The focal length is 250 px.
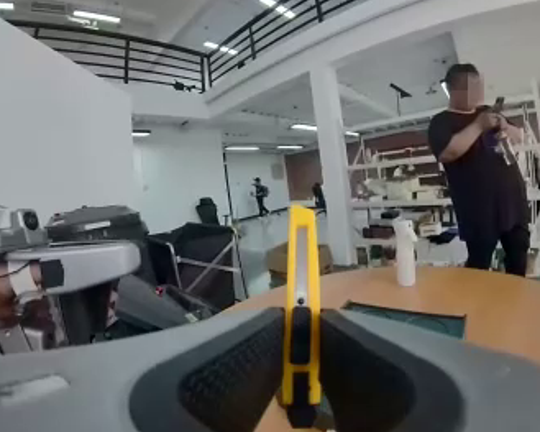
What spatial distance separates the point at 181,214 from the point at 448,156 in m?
4.541

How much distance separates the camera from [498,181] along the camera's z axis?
0.968 meters

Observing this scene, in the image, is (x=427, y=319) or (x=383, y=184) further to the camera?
(x=383, y=184)

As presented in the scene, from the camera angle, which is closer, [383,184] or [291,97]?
[383,184]

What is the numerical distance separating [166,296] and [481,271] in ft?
3.537

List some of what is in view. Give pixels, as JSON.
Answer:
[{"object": "box", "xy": [407, 322]}, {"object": "knife", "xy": [301, 312]}]

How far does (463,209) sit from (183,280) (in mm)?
1683

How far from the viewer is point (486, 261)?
114.5cm

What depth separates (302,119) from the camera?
4.848m

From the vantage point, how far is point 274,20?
9.404 feet

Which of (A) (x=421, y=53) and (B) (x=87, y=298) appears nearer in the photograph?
(B) (x=87, y=298)

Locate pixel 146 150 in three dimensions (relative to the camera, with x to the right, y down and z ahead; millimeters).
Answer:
(-2260, -1135, 4238)

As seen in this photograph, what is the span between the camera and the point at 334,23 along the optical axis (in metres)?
2.031

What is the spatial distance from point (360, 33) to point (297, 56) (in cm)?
80.2

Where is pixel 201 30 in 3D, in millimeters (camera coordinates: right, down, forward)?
(-2098, -5113, 5787)

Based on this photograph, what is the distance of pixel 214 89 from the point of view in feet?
11.780

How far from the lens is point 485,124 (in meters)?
0.848

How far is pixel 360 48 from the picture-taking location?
1.998 m
